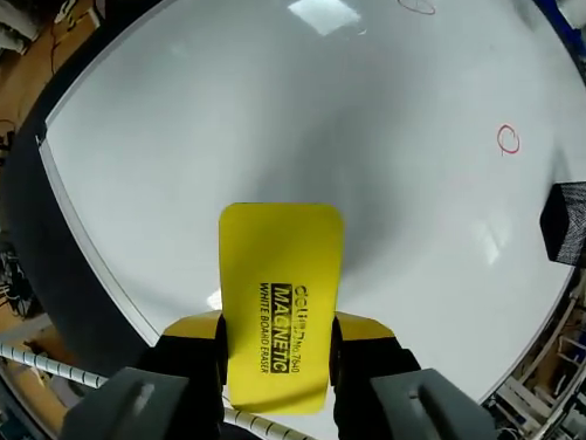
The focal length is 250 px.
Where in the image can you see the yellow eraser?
(281, 274)

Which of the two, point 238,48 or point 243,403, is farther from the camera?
point 238,48

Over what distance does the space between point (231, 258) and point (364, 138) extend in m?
0.119

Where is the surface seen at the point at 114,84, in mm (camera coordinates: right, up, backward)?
(-152, 114, -145)

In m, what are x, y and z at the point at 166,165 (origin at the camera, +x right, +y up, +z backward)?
(-0.087, 0.037, -0.152)

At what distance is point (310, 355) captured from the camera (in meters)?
0.092

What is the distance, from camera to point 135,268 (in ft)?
0.510

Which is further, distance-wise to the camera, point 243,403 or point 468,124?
point 468,124

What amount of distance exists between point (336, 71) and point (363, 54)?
0.030 metres

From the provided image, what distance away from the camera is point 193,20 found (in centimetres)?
14.4

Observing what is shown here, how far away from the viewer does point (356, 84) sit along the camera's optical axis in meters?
0.153

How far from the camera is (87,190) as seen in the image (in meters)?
0.150

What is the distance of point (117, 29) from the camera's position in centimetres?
14.0

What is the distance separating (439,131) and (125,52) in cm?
27.5

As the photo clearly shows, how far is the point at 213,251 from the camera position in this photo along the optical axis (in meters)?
0.157

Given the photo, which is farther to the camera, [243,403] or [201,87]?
[201,87]

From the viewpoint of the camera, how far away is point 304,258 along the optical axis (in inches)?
3.57

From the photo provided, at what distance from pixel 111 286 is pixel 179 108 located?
0.494 ft
